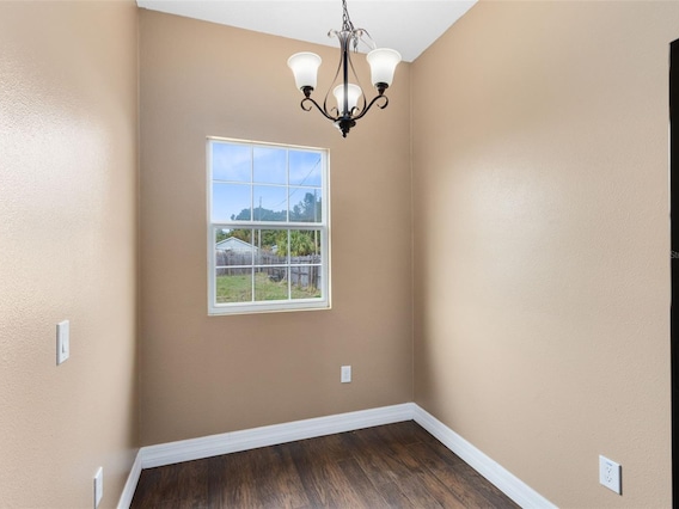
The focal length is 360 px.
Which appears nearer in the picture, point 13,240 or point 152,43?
point 13,240

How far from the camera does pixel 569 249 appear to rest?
68.7 inches

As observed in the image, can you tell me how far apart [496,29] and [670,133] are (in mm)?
1239

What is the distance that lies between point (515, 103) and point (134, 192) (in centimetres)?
231

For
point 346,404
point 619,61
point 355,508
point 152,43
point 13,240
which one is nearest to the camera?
point 13,240

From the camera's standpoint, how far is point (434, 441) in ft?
8.67

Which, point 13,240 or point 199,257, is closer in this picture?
point 13,240

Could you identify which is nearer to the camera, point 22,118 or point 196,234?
point 22,118

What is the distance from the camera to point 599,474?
1.62m

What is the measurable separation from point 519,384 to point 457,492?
73cm

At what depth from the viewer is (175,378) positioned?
92.9 inches

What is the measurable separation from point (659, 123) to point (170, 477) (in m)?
3.05

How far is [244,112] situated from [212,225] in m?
0.83

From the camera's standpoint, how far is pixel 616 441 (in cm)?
156

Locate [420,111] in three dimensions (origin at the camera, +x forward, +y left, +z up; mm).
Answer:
(2892, -641, 1141)

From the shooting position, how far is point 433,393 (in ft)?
9.08

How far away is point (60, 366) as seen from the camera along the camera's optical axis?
3.61 feet

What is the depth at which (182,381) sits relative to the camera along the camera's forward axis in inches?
93.5

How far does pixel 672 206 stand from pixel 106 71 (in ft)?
7.85

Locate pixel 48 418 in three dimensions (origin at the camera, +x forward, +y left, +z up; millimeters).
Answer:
(1017, 844, -476)

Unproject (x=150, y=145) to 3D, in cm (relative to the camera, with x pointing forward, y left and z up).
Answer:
(232, 124, 72)

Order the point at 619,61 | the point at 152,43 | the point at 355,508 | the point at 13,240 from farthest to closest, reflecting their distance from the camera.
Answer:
the point at 152,43, the point at 355,508, the point at 619,61, the point at 13,240

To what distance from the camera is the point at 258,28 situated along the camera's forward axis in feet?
8.28
